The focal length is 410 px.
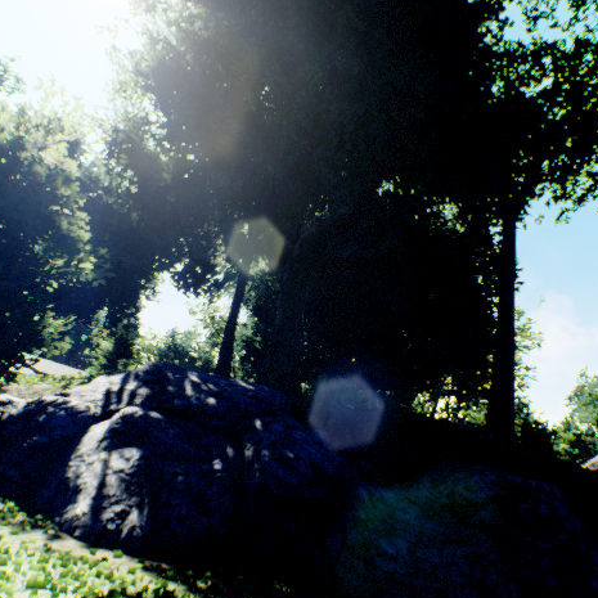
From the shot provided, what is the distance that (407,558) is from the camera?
5.61 metres

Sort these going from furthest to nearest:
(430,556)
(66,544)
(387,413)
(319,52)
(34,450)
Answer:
(319,52) > (387,413) > (34,450) > (430,556) > (66,544)

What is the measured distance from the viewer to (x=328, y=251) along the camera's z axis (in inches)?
1073

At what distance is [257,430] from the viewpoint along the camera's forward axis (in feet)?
26.0

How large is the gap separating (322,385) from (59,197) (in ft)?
33.5

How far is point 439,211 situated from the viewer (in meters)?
31.3

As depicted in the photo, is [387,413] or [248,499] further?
[387,413]

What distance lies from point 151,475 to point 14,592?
264cm

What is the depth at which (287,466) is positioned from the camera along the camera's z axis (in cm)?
673

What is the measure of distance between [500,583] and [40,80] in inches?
343

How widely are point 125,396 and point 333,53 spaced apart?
1640cm

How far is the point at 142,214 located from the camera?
95.1 ft

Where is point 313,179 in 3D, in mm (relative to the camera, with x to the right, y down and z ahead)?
(836, -7189, 25283)

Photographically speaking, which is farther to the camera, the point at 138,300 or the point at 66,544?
the point at 138,300

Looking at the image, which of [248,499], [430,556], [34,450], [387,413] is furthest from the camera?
[387,413]

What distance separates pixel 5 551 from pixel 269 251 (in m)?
24.7

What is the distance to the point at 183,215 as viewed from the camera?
24491 millimetres

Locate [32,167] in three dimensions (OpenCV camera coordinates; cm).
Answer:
(-319, -156, 497)

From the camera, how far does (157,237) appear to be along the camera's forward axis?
2733 centimetres

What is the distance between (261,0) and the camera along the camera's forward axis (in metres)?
18.1

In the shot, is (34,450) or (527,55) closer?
(34,450)

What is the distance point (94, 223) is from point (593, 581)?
34503 millimetres

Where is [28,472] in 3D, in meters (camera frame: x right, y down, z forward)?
(-4.61, 2.97, 6.83)
